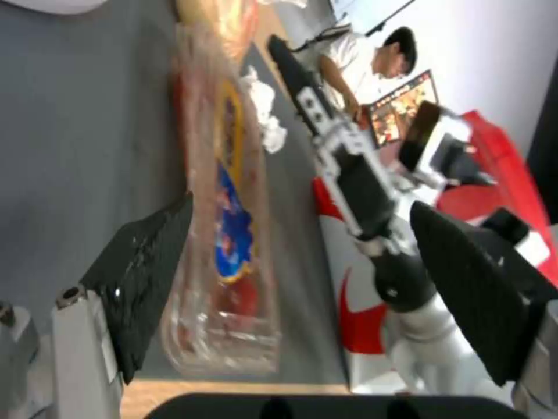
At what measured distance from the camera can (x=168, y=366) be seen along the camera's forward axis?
161 millimetres

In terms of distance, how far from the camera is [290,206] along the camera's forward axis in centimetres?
40.5

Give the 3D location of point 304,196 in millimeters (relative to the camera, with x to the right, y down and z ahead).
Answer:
(46, -15, 476)

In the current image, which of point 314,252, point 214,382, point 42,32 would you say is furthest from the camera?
point 314,252

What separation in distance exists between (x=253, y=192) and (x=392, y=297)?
0.132m

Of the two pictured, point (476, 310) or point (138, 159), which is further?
point (138, 159)

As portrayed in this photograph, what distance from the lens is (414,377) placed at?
0.254 meters

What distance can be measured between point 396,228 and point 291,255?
0.174m

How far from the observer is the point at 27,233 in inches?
4.64

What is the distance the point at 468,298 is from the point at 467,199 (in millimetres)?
303

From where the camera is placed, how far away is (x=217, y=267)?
0.167 m

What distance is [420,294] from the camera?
218mm

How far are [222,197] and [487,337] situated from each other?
5.91 inches

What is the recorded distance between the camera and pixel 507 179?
31.5 centimetres

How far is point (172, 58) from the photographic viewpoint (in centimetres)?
24.5

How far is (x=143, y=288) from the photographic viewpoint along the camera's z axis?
0.085 metres

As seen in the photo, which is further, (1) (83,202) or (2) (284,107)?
(2) (284,107)

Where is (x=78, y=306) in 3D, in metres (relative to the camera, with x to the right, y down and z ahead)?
(-0.049, 0.018, 0.068)

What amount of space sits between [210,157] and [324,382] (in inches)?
10.14

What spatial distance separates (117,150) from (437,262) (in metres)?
0.174

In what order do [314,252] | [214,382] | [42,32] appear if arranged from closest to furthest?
[42,32], [214,382], [314,252]

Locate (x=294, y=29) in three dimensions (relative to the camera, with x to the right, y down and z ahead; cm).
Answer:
(19.5, -151.0, 317.3)

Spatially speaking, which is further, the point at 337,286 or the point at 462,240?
the point at 337,286
